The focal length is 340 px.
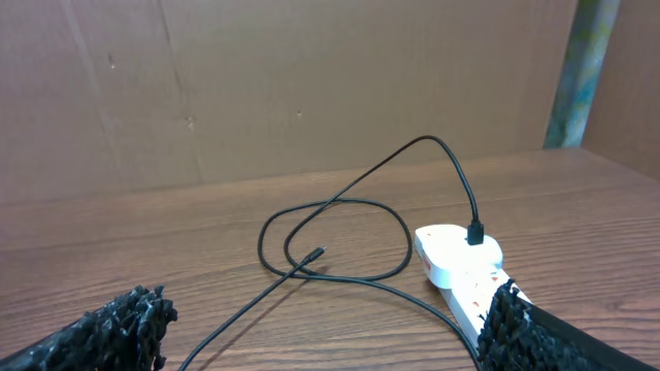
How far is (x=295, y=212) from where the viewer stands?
50.4 cm

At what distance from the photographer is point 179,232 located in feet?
1.575

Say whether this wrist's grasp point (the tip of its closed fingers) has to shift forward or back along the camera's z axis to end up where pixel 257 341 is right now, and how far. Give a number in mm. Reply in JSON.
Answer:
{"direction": "forward", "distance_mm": 206}

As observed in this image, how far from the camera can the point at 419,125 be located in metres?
0.611

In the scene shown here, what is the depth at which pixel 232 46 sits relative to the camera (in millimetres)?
538

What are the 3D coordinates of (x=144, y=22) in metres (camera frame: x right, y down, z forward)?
(-0.283, -0.252, 0.516)

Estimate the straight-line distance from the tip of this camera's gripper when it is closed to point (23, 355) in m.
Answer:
0.065

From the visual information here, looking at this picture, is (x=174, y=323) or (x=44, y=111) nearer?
(x=174, y=323)

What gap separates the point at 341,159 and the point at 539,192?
0.325 m

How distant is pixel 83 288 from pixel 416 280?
0.381m

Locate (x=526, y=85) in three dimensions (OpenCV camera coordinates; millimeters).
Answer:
(356, -177, 594)

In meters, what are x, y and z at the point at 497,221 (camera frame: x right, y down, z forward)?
(0.225, 0.049, 0.440)

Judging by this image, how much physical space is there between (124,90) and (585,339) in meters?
0.652

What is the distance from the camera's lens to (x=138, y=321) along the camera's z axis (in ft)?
0.270

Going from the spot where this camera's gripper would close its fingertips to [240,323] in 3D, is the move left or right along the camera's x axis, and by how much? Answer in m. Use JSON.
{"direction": "left", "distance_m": 0.083}

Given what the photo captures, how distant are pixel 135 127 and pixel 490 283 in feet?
1.927

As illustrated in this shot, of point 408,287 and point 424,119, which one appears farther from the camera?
point 424,119

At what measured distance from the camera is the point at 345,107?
59.0cm

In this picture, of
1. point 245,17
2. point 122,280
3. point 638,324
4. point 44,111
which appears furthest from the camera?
point 44,111

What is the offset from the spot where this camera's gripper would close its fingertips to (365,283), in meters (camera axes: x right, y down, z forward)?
(0.040, 0.069, 0.252)

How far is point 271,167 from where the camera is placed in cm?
62.6

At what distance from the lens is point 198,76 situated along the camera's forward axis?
553mm

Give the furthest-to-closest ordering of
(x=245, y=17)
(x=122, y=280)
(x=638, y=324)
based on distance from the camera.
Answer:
(x=245, y=17), (x=122, y=280), (x=638, y=324)

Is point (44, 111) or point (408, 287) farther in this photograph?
point (44, 111)

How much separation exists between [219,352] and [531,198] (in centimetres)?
45.6

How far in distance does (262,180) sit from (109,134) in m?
0.276

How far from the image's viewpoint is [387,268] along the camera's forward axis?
14.77 inches
